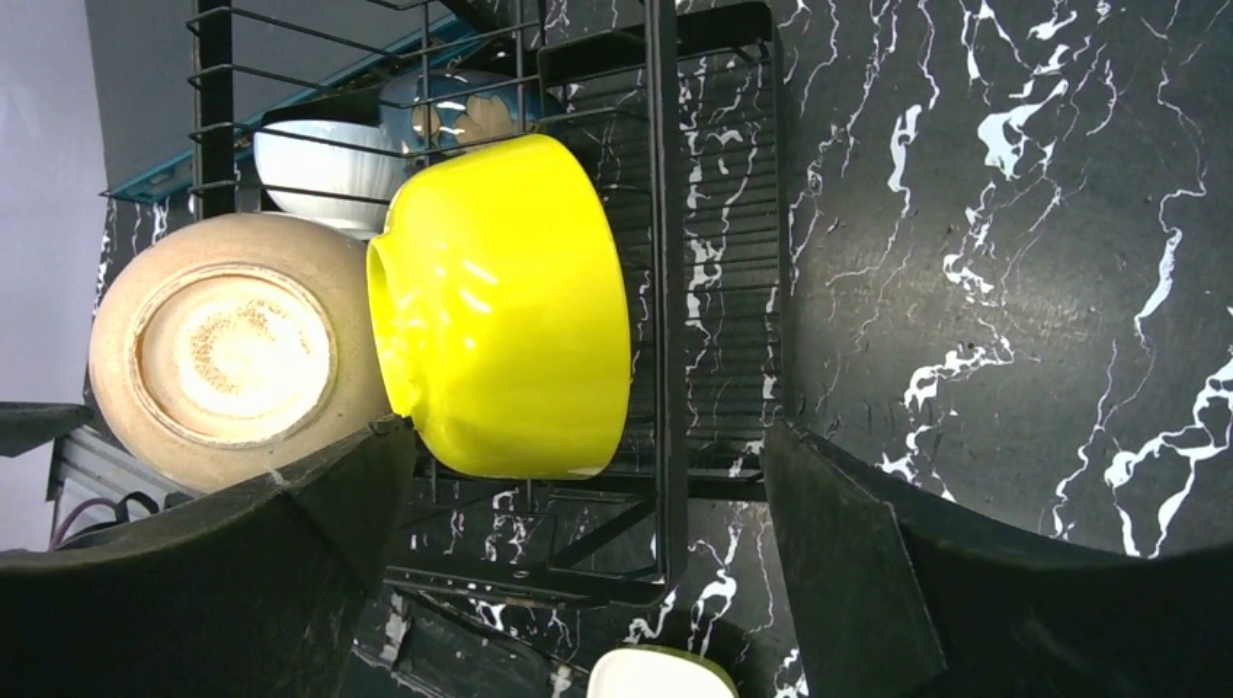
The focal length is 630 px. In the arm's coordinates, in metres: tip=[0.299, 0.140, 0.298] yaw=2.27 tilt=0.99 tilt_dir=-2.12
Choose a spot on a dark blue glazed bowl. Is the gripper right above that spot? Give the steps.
Dark blue glazed bowl: pixel (442, 124)
Going straight down, the gripper lands at: (625, 424)
Gap right in the picture ~ -0.175 m
Gap up in the picture ~ 0.164 m
Picture right, in the arm's axes = (cos(yaw), sin(yaw)) = (cos(2.27), sin(2.27)) = (-0.644, 0.765)
Picture up, in the arm's axes = (-sin(yaw), cos(yaw)) = (-0.765, -0.644)
Move = gap right * picture right + gap up * picture up = -0.175 * (-0.644, 0.765) + 0.164 * (-0.765, -0.644) = (-0.013, -0.239) m
Goal = tip + move = (0.299, 0.140) + (-0.013, -0.239) = (0.286, -0.099) m
Length of the move = sqrt((-0.013)**2 + (-0.239)**2) = 0.239 m
Lined up (within 0.02 m)? 0.239 >= 0.02, so no
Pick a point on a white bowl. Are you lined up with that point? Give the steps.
White bowl: pixel (297, 163)
Going straight down, the gripper lands at: (625, 424)
Gap right in the picture ~ -0.304 m
Gap up in the picture ~ 0.163 m
Picture right, in the arm's axes = (cos(yaw), sin(yaw)) = (cos(2.27), sin(2.27)) = (-0.644, 0.765)
Picture up, in the arm's axes = (-sin(yaw), cos(yaw)) = (-0.765, -0.644)
Move = gap right * picture right + gap up * picture up = -0.304 * (-0.644, 0.765) + 0.163 * (-0.765, -0.644) = (0.071, -0.338) m
Goal = tip + move = (0.299, 0.140) + (0.071, -0.338) = (0.370, -0.198) m
Length of the move = sqrt(0.071**2 + (-0.338)**2) = 0.345 m
Lined up (within 0.02 m)? 0.345 >= 0.02, so no
